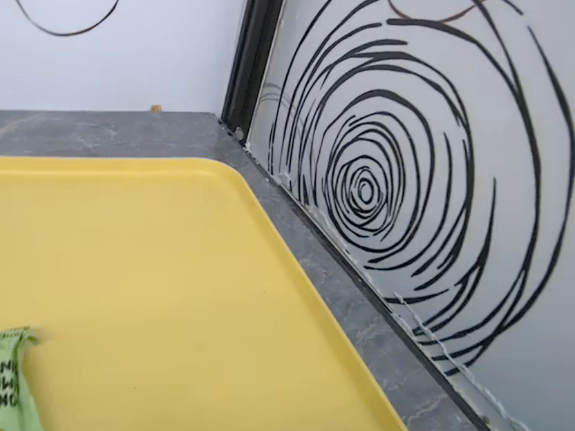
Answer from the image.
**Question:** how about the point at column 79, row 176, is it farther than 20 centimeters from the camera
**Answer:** yes

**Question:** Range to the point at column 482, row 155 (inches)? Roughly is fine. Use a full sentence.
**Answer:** From the lens, the point at column 482, row 155 is about 14 inches away.

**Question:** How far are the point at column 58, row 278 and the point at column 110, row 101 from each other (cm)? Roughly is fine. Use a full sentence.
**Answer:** The actual distance between the point at column 58, row 278 and the point at column 110, row 101 is close to 29 centimeters.

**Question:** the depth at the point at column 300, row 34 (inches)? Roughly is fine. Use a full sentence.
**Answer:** From the viewpoint of this photo, the point at column 300, row 34 is 20 inches away.

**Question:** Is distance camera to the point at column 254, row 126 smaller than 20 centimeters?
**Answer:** no

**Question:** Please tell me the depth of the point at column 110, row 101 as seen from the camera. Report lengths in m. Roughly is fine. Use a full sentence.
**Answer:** The range from the camera to the point at column 110, row 101 is 0.50 meters.

